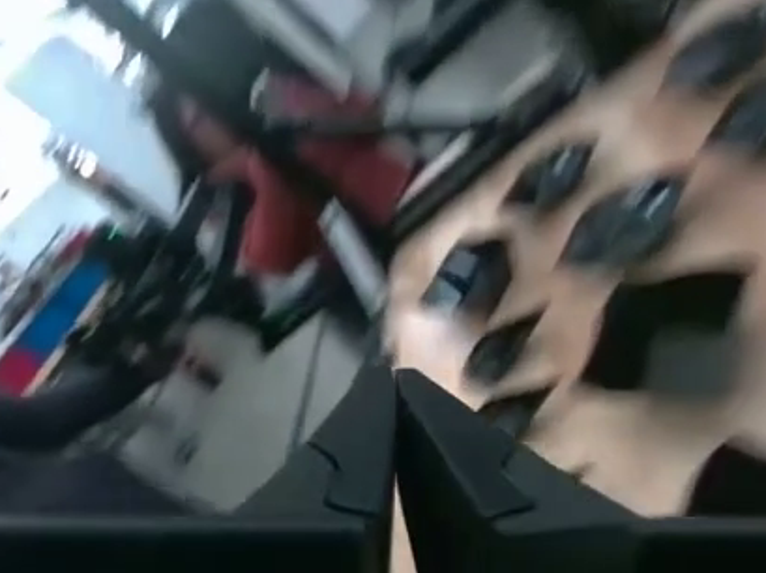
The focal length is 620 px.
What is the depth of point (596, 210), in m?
0.447
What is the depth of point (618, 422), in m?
0.334
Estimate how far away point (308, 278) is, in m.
0.873
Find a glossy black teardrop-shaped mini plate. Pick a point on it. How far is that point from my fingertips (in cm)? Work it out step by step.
Where the fingertips would meet: pixel (398, 395), depth ≈ 10.9 cm
Glossy black teardrop-shaped mini plate: pixel (620, 235), depth ≈ 41.4 cm
Ahead = object depth − fingertip depth = 41.4 − 10.9 = 30.5 cm
Right of the fingertips ≈ 18.0 cm
Down from the fingertips ≈ -5.6 cm
Distance = √(ahead² + right² + down²) = √(30.5² + 18.0² + (-5.6)²) = 35.9 cm
